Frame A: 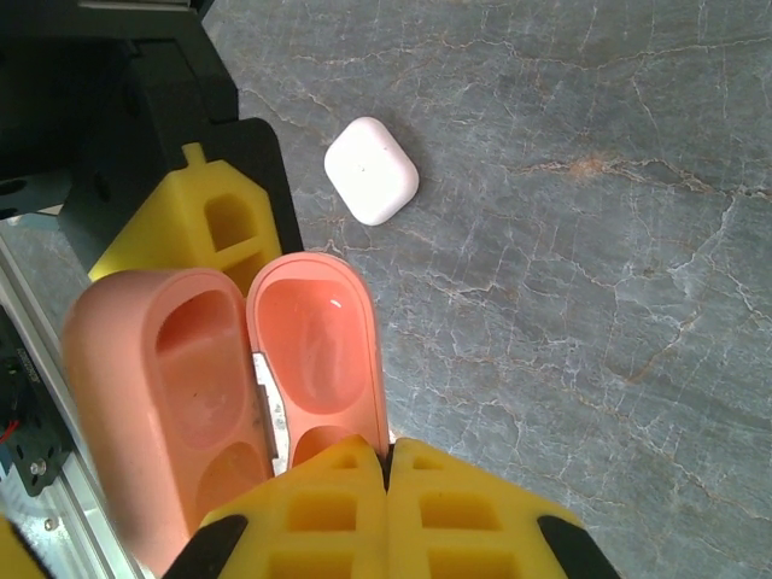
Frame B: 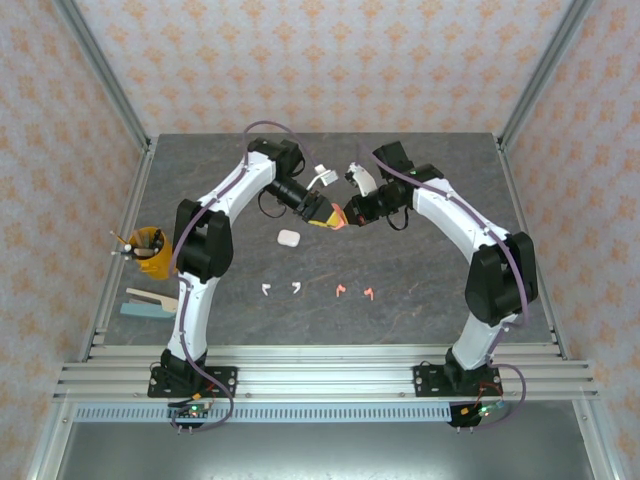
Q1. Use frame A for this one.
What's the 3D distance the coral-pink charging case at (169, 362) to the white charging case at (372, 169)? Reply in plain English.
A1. The 3D distance between the coral-pink charging case at (169, 362) and the white charging case at (372, 169) comes to 20.4 centimeters.

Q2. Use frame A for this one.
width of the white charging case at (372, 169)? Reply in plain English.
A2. The width of the white charging case at (372, 169) is 4.4 centimeters.

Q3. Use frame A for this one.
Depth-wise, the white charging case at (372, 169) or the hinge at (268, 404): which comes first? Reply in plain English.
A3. Of the white charging case at (372, 169) and the hinge at (268, 404), nearest the camera position is the hinge.

